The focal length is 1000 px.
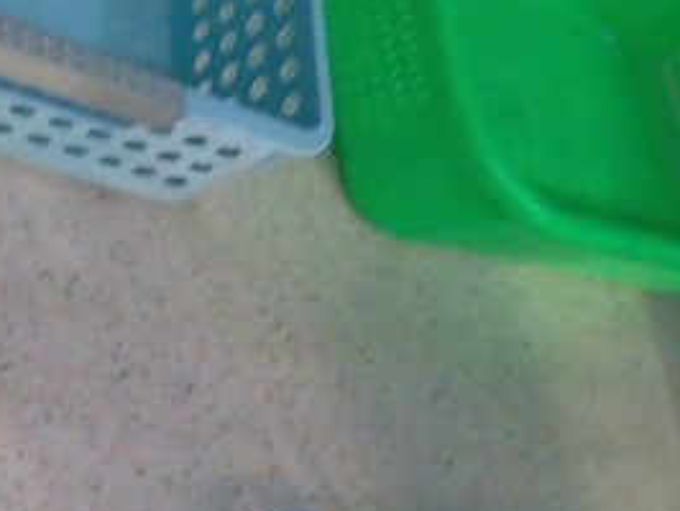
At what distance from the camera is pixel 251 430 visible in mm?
389

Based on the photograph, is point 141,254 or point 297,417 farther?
point 297,417

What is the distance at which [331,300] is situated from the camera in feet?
1.471

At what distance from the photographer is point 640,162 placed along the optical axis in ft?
2.297

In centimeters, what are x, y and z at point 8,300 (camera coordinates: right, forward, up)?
(-11.4, 33.0, -1.5)

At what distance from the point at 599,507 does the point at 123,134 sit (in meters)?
0.342

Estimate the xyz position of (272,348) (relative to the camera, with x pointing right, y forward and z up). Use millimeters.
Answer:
(-29, 412, -39)

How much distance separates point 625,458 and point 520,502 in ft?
0.350

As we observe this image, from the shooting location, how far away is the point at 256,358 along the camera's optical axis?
0.404 metres

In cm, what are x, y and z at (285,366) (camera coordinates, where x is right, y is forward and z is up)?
(-2.3, 41.3, -4.6)

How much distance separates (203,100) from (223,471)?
0.145 m

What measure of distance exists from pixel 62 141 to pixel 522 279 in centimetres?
30.5

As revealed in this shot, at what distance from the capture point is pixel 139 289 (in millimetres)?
372

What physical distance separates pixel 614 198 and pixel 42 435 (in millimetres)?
439

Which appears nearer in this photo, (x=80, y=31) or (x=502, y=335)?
(x=80, y=31)

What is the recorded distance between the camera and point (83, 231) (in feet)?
1.189

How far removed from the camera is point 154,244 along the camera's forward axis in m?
0.385

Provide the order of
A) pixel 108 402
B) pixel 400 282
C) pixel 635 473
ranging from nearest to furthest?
1. pixel 108 402
2. pixel 400 282
3. pixel 635 473

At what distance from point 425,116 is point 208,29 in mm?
96

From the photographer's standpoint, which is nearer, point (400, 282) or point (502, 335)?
point (400, 282)

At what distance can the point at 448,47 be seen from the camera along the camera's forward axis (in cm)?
39.9

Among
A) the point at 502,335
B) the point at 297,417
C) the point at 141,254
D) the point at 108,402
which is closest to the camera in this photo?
the point at 108,402

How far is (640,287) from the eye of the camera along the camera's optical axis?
655 millimetres
